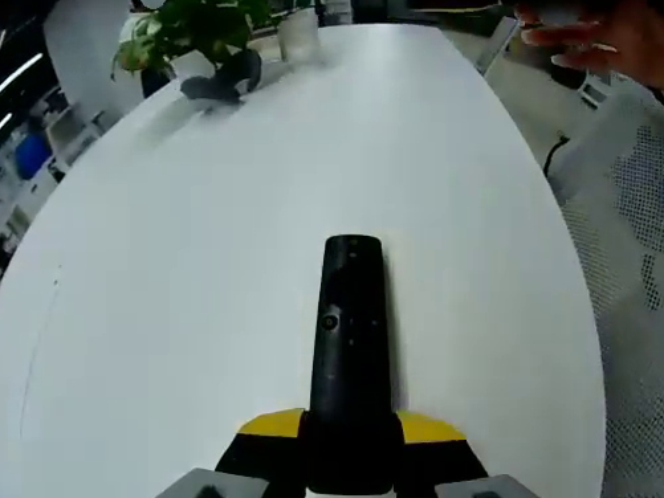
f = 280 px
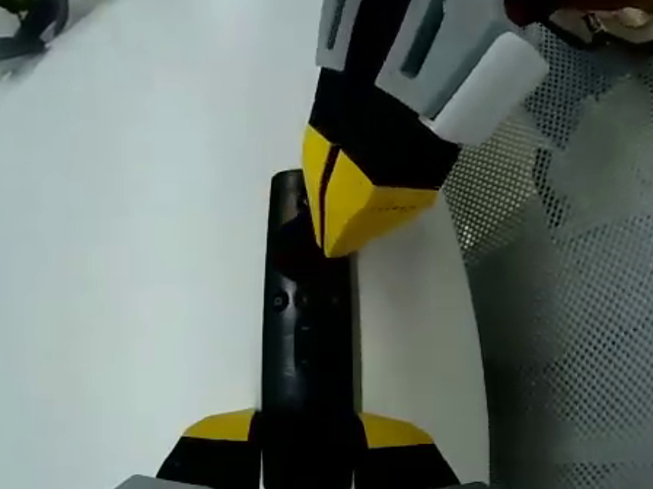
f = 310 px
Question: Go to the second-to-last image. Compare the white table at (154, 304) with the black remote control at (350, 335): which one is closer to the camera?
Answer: black remote control

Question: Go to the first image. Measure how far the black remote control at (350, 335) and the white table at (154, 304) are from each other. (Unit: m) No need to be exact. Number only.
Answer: 0.17

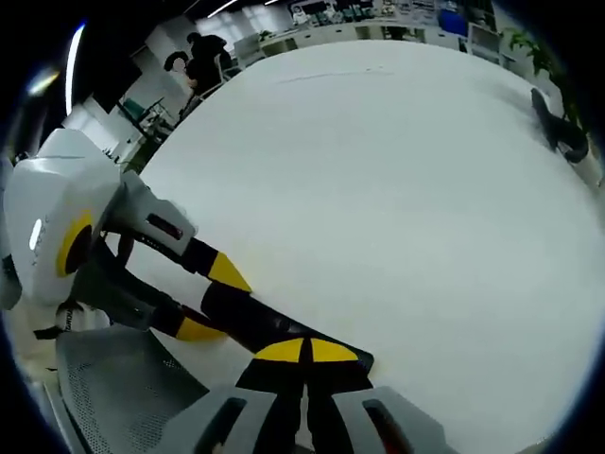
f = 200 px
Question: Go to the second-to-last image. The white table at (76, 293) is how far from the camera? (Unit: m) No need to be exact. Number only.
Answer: 0.13

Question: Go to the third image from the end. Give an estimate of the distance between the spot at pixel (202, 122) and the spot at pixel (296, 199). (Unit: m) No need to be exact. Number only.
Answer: 0.31

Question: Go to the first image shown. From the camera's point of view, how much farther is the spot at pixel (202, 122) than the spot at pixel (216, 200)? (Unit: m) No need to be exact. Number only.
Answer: 0.15

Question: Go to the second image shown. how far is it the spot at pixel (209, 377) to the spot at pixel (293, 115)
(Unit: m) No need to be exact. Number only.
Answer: 0.16

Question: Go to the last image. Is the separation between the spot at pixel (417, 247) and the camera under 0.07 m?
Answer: no

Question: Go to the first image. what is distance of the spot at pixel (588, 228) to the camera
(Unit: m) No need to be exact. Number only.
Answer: 0.17

